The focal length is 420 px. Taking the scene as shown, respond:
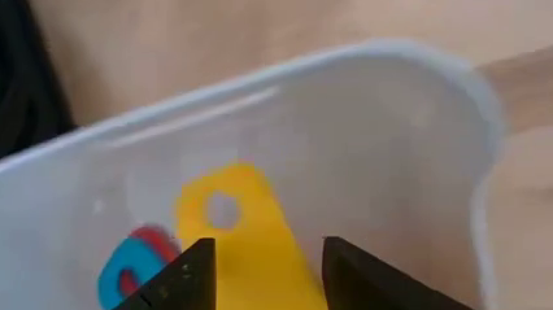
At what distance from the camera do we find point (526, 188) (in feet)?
0.544

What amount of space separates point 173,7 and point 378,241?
13.0 centimetres

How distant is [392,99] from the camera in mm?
169

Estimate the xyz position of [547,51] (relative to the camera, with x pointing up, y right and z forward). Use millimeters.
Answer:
(35, 91, 156)

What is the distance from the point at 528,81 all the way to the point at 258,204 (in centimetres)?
10.8

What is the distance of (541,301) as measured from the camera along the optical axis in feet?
0.570

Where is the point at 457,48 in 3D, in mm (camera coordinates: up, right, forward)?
(37, 63, 159)

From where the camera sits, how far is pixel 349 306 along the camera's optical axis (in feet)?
0.274

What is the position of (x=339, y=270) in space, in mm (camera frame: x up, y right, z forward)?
(-24, 13, 89)

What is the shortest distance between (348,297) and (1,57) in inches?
6.46

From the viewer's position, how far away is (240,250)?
0.116 metres

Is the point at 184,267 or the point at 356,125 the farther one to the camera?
the point at 356,125

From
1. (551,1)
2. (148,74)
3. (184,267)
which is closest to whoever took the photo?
(184,267)

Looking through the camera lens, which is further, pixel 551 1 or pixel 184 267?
pixel 551 1

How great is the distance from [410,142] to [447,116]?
0.052ft

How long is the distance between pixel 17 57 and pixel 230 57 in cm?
8.6

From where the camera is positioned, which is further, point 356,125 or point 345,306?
point 356,125

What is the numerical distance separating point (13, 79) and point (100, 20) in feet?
0.143

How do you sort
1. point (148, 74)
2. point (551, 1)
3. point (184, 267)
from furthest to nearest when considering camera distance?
point (148, 74) → point (551, 1) → point (184, 267)

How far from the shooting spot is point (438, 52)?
0.525ft

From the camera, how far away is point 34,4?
177 mm

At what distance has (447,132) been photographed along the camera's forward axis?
17.0 centimetres

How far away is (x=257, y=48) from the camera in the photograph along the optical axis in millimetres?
168
